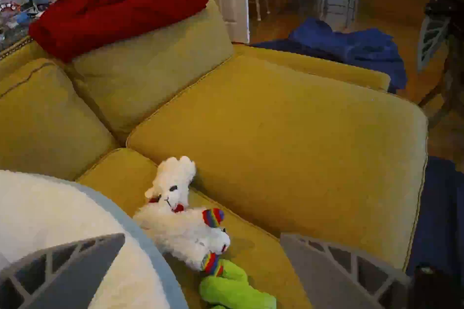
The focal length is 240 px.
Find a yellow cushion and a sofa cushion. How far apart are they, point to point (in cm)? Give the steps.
Yellow cushion: pixel (320, 157), depth ≈ 48.9 cm
Sofa cushion: pixel (30, 123), depth ≈ 50.3 cm
Offset in the image plane ≈ 64.7 cm
Depth offset = 50.3 − 48.9 = 1.4 cm
Distance = √(offset in the image plane² + depth offset²) = √(64.7² + 1.4²) = 64.7 cm
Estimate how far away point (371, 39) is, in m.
2.198
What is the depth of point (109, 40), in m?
0.599
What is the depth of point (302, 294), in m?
0.334
